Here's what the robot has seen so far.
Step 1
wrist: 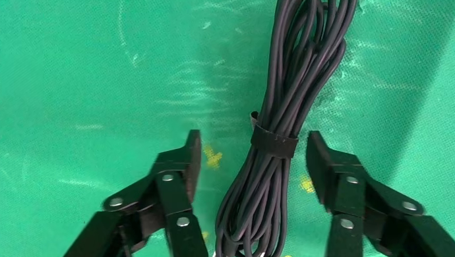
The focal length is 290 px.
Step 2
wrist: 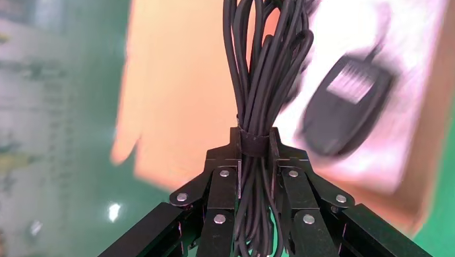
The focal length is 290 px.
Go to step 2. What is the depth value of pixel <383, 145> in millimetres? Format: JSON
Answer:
{"value_mm": 241}
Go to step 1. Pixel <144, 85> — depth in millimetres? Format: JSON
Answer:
{"value_mm": 181}
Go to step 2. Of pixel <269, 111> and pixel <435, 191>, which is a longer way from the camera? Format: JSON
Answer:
{"value": "pixel <435, 191>"}
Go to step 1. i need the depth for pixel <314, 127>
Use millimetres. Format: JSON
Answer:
{"value_mm": 174}
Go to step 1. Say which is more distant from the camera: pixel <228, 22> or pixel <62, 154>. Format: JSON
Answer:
{"value": "pixel <62, 154>"}
